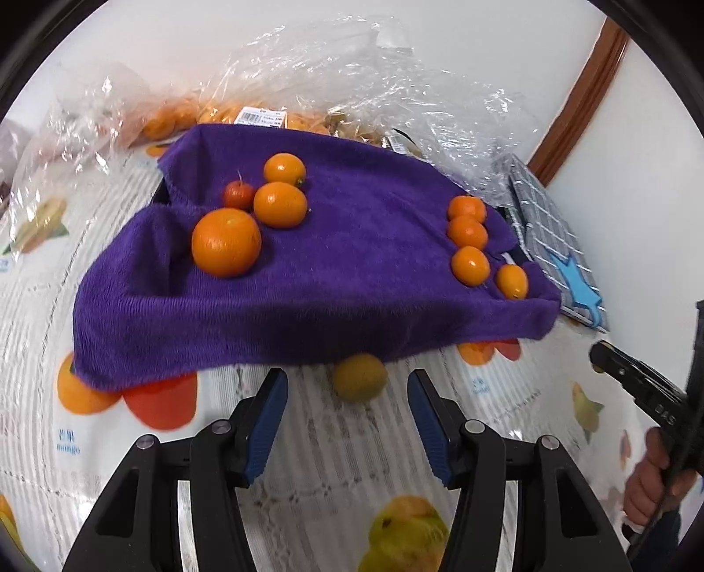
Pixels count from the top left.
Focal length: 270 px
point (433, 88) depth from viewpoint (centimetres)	25.8
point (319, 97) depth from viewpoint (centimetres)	27.2
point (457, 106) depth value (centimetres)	26.4
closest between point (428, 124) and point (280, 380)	point (280, 380)
